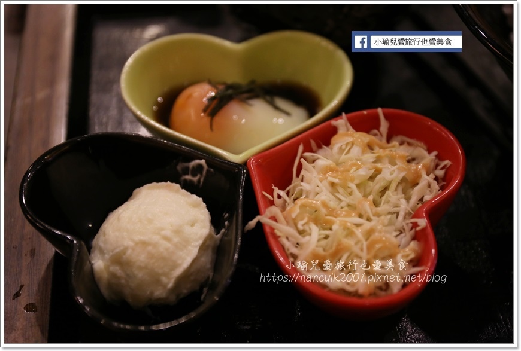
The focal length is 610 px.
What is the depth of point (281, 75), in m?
0.293
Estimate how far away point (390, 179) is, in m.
0.221
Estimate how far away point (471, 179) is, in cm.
26.5
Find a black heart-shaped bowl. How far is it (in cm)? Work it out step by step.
Pixel: (104, 188)
Endpoints: (25, 176), (237, 253)
Span in the image = √((237 - 25)² + (253 - 176)²) = 226 px
True span ≈ 8.4 cm
Depth = focal length × true span / span in the image = 610 × 8.4 / 226 = 22.7 cm
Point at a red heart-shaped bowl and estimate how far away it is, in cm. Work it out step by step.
Pixel: (429, 211)
Endpoints: (296, 286), (430, 119)
Span in the image = √((430 - 296)² + (286 - 119)²) = 214 px
True span ≈ 7.9 cm
Depth = focal length × true span / span in the image = 610 × 7.9 / 214 = 22.5 cm
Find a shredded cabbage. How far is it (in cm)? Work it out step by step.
Pixel: (357, 209)
Endpoints: (308, 275), (407, 137)
Span in the image = √((407 - 308)² + (275 - 137)²) = 170 px
True span ≈ 6.0 cm
Depth = focal length × true span / span in the image = 610 × 6.0 / 170 = 21.5 cm
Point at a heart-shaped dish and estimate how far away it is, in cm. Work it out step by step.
Pixel: (230, 68)
Endpoints: (120, 82), (352, 70)
Span in the image = √((352 - 120)² + (82 - 70)²) = 232 px
True span ≈ 10.7 cm
Depth = focal length × true span / span in the image = 610 × 10.7 / 232 = 28.1 cm
